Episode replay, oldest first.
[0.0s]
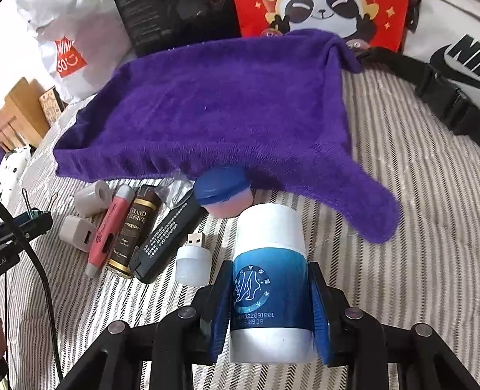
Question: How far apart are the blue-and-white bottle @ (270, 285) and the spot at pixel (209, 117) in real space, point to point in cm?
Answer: 19.0

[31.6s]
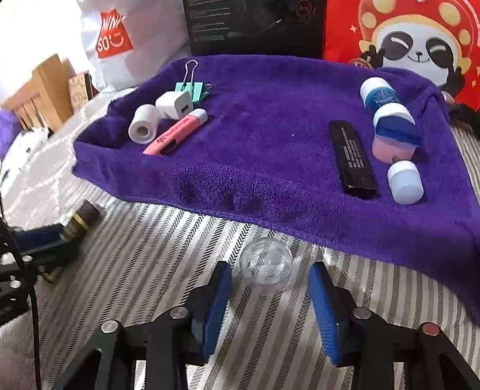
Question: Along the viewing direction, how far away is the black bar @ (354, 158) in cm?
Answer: 15.0

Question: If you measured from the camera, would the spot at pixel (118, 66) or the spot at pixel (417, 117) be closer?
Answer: spot at pixel (417, 117)

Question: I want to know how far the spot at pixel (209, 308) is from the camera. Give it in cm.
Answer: 8.1

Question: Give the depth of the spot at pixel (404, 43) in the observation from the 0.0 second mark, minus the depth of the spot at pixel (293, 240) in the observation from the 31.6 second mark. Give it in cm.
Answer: 7.9

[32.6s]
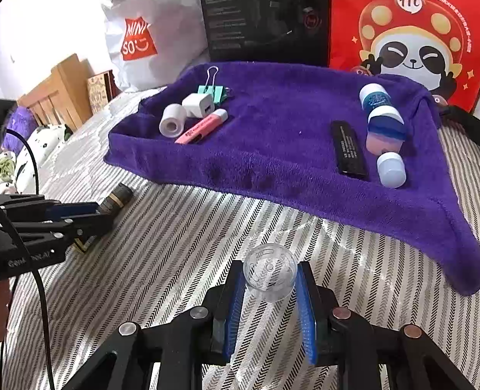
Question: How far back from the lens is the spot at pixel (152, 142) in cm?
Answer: 20.2

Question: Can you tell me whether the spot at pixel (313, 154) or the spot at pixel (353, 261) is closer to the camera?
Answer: spot at pixel (353, 261)

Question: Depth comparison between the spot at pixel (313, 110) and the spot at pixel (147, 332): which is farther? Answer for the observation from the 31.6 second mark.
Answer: spot at pixel (313, 110)

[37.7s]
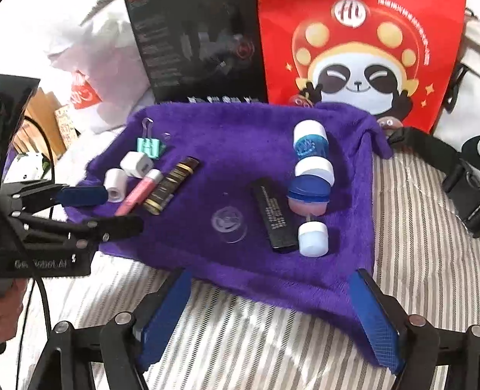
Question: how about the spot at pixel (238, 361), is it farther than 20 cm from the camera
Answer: no

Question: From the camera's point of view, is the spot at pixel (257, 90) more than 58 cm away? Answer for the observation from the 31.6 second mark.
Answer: no

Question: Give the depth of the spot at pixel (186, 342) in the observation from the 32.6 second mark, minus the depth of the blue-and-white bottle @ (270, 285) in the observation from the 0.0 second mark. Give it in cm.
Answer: -2.5

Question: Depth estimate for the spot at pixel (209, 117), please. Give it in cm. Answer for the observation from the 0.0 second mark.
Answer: 23.3

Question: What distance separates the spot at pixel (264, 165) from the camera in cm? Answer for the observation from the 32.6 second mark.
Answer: 15.8

